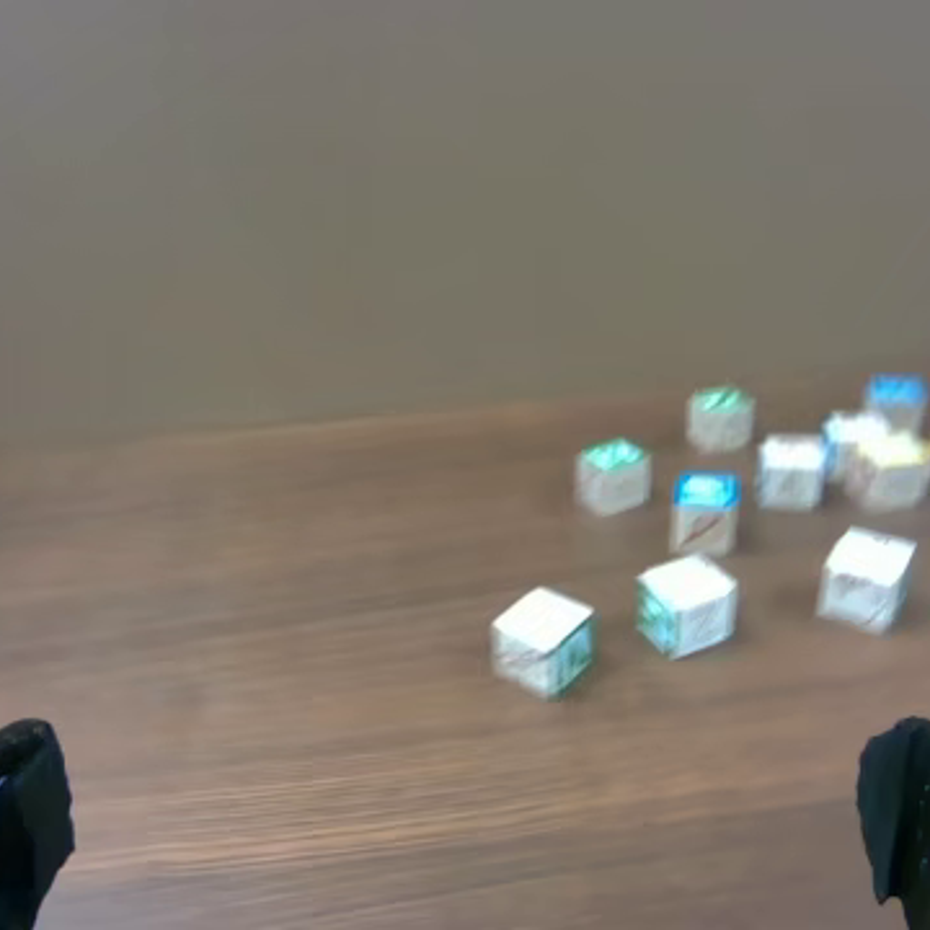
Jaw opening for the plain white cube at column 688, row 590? Close to 4.2 cm.
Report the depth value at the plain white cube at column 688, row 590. Its depth is about 37.1 cm.
